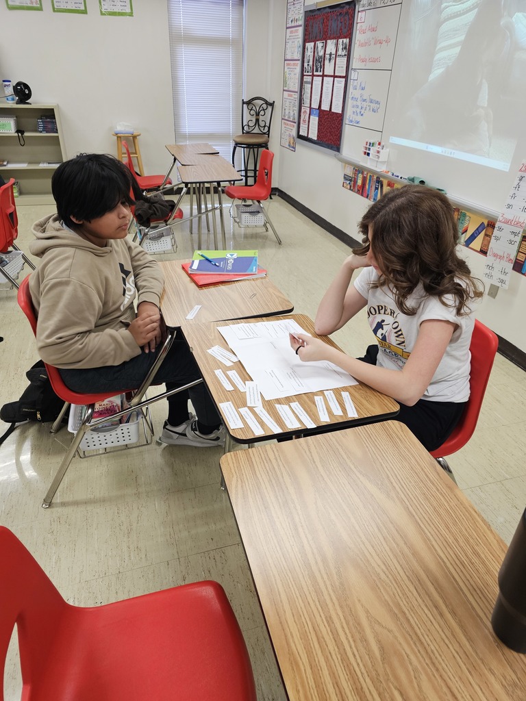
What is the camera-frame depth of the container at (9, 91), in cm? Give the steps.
Edge pixels: (6, 79), (11, 103)
Real span parallel to the image plane ~ 26.1 cm
Span in the image = sqrt((11 - 6)**2 + (103 - 79)**2) = 25 px
Focal length ~ 470 px
Depth = focal length * real span / span in the image = 470 * 26.1 / 25 = 490.7 cm
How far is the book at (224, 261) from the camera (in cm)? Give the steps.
Edge pixels: (191, 262), (257, 262)
Real span parallel to the image plane ~ 28.9 cm
Span in the image = 257 - 191 = 66 px
Depth = focal length * real span / span in the image = 470 * 28.9 / 66 = 205.8 cm
